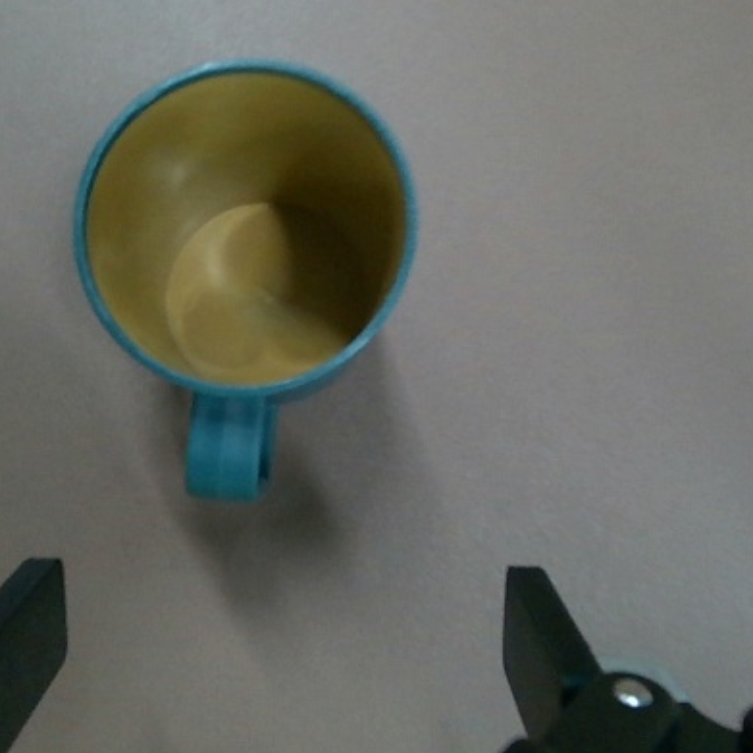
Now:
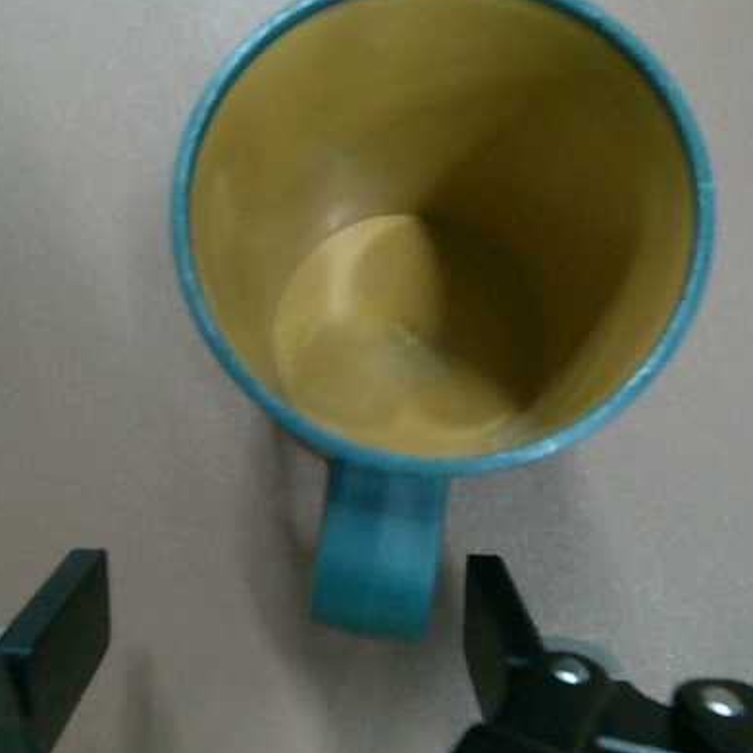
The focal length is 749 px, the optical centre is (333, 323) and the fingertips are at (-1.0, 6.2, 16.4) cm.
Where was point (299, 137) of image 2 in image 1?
[166, 171]
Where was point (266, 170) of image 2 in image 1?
[143, 193]
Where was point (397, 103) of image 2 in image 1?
[233, 137]
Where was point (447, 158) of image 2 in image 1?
[281, 166]
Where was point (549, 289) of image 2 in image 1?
[367, 254]
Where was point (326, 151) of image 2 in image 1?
[188, 173]
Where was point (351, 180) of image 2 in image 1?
[213, 185]
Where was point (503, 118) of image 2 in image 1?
[308, 143]
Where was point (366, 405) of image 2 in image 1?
[239, 351]
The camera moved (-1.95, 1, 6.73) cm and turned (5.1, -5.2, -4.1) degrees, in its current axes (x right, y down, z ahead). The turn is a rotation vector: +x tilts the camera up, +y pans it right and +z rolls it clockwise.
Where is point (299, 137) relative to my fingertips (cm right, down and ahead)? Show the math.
In image 1: (166, 171)
Lens distortion: small
Corrected for the turn = (166, 171) rotated by (-5.1, 5.2, 4.1) degrees = (247, 232)
Disparity in y = 232 − 137 = 95 px
Pixels from centre = 232 − 323 = -91 px
Depth = (focal length × move down − pixels from centre × move ahead) ÷ disparity = (749 × 1 − (-91) × 6.73) ÷ 95 = (749 − (-612.43)) ÷ 95 = 1361.43 ÷ 95 = 14.3 cm
Right of the camera = (x − centre x) × depth ÷ focal length = (299 − 333) × 14.3 ÷ 749 = -0.6 cm
Down from the camera = (y − centre y) × depth ÷ focal length = (137 − 323) × 14.3 ÷ 749 = -3.6 cm
Offset = (right, down, depth) − fingertips = (-0.6, -3.6, 14.3) − (-1.0, 6.2, 16.4) = (0.4, -9.8, -2.1) cm
Between the fingers? no
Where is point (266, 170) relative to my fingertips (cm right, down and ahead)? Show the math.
In image 1: (143, 193)
Lens distortion: small
Corrected for the turn = (143, 193) rotated by (-5.1, 5.2, 4.1) degrees = (223, 252)
Disparity in y = 252 − 170 = 82 px
Pixels from centre = 252 − 323 = -71 px
Depth = (focal length × move down − pixels from centre × move ahead) ÷ disparity = (749 × 1 − (-71) × 6.73) ÷ 82 = (749 − (-477.83)) ÷ 82 = 1226.83 ÷ 82 = 15.0 cm
Right of the camera = (x − centre x) × depth ÷ focal length = (266 − 333) × 15.0 ÷ 749 = -1.3 cm
Down from the camera = (y − centre y) × depth ÷ focal length = (170 − 323) × 15.0 ÷ 749 = -3.1 cm
Offset = (right, down, depth) − fingertips = (-1.3, -3.1, 15.0) − (-1.0, 6.2, 16.4) = (-0.3, -9.3, -1.4) cm
Between the fingers? no
